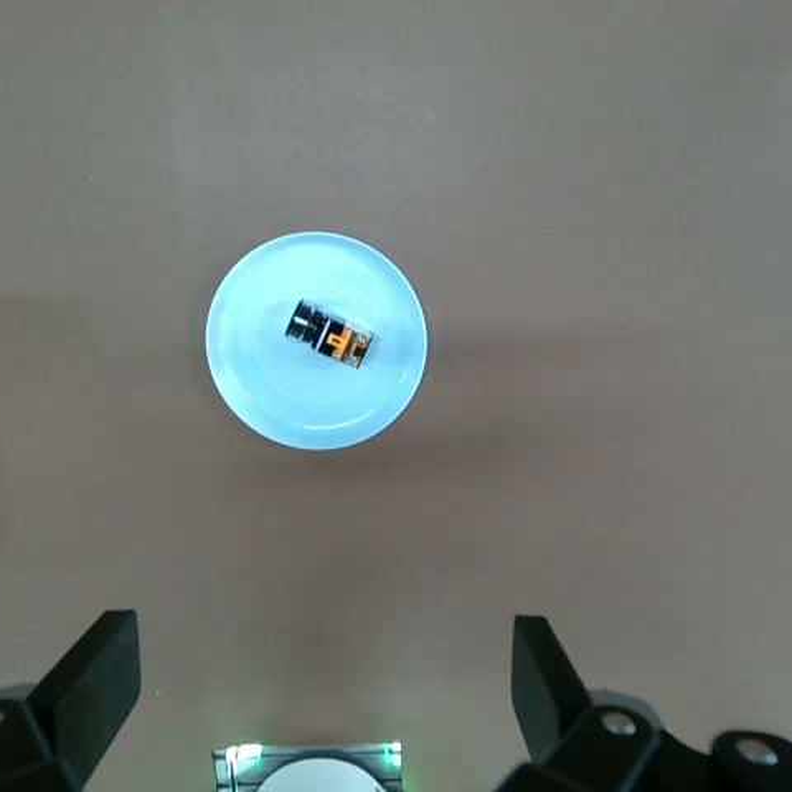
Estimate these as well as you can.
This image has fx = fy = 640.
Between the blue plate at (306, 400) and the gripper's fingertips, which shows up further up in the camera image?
The blue plate at (306, 400).
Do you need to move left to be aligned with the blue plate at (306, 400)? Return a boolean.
True
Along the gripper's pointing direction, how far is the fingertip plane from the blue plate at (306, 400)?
0.408 m.
